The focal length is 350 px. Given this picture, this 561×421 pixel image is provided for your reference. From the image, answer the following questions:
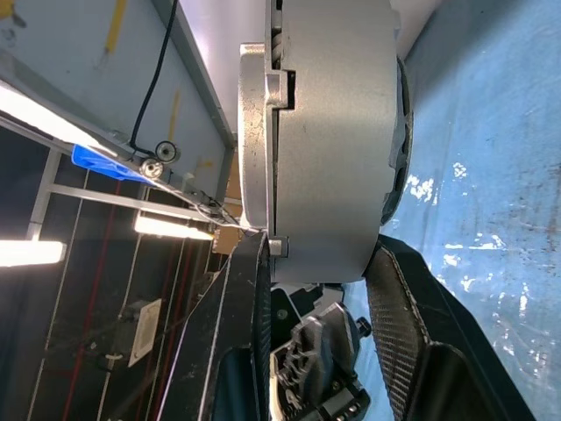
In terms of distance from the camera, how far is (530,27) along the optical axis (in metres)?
0.270

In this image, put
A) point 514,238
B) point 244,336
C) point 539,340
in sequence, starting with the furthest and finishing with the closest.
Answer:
point 514,238
point 539,340
point 244,336

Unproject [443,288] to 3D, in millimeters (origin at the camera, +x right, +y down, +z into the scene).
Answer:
(34, 16, 70)

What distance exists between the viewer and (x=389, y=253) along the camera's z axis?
0.258ft

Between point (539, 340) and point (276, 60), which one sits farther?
point (539, 340)

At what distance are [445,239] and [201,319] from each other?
327 mm

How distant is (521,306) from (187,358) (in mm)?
237

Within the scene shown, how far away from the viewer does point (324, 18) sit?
0.077 metres

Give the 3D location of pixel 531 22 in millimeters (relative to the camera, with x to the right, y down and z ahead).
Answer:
(201, -150, 270)

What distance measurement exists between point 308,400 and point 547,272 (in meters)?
0.159

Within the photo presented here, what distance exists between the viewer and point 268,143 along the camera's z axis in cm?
7.7

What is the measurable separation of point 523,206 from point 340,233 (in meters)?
0.217

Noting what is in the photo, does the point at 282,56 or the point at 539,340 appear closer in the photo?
the point at 282,56

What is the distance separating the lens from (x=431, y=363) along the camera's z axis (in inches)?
2.41

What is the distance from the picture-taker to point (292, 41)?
7.6cm

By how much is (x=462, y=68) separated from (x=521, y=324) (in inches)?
11.30

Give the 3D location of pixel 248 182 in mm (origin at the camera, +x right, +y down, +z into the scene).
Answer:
(-7, -7, 89)

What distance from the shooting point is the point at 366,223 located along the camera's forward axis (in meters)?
0.082

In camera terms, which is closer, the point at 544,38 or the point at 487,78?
the point at 544,38

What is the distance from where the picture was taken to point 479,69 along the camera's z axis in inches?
13.35

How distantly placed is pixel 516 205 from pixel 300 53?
0.780 ft

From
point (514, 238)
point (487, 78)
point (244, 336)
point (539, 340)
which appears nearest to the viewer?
point (244, 336)

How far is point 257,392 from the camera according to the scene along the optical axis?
0.063 meters
